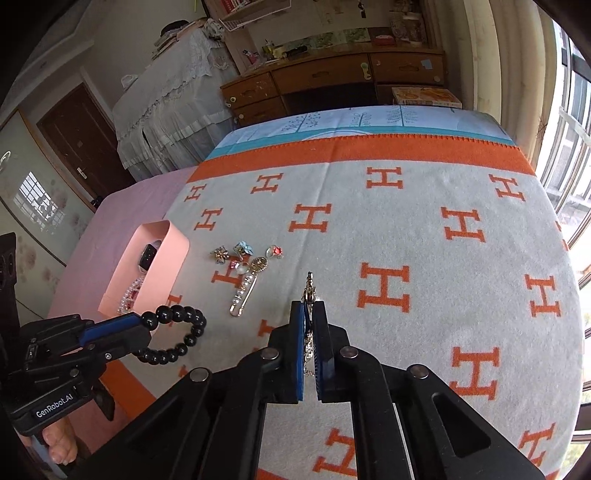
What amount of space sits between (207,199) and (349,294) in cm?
30.5

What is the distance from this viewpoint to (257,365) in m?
0.071

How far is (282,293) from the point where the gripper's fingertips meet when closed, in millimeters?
94

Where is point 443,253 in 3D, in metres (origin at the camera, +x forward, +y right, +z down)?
(0.188, 0.132, 0.000)

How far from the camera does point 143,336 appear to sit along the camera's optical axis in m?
0.123

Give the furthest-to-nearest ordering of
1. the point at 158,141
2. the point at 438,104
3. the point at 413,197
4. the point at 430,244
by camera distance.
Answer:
the point at 158,141 → the point at 438,104 → the point at 413,197 → the point at 430,244

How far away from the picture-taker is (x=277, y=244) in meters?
0.257

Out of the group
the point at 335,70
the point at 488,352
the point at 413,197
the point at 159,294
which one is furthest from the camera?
the point at 335,70

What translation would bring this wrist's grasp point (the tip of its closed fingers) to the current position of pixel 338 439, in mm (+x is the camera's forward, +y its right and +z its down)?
(1, 24, 108)

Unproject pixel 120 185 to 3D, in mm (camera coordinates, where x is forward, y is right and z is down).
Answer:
(2281, -2603, -959)

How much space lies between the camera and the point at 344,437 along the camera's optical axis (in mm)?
130

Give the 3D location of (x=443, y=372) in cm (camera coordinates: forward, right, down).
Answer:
(13.4, 10.7, 9.2)

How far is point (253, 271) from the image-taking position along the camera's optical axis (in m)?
0.245

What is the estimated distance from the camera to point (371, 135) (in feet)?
1.065

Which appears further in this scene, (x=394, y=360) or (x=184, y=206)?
(x=184, y=206)

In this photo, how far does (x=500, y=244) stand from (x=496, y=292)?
5.5 centimetres

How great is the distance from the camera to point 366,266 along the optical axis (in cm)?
20.7

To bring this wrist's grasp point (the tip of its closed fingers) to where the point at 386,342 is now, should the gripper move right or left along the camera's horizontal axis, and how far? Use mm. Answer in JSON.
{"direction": "right", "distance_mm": 64}

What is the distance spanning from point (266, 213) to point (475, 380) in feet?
0.973

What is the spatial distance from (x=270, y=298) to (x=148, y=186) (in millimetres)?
1118

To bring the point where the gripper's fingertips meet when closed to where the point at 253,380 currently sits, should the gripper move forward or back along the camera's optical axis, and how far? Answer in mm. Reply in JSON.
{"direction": "back", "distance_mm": 65}

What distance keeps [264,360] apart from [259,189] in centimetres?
29.3

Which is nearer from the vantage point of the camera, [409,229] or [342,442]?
[342,442]

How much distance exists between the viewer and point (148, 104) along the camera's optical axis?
1.133 meters

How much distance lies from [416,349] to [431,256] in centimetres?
8.8

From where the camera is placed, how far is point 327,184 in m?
0.287

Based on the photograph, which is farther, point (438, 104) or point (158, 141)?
point (158, 141)
